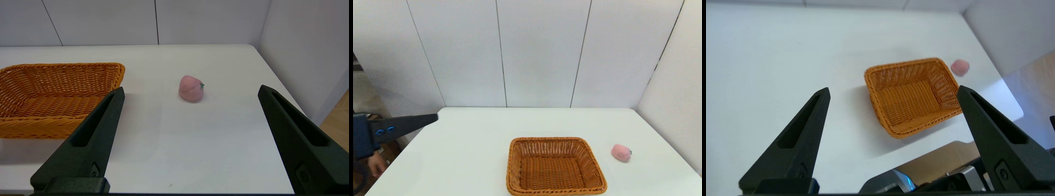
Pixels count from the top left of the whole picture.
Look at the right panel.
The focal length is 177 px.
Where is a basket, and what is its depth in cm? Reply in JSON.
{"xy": [910, 95], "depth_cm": 57.8}
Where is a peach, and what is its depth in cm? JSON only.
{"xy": [960, 67], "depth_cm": 70.4}
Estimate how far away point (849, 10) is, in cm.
65.0
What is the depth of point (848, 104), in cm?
49.1
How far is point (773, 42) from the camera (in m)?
0.483
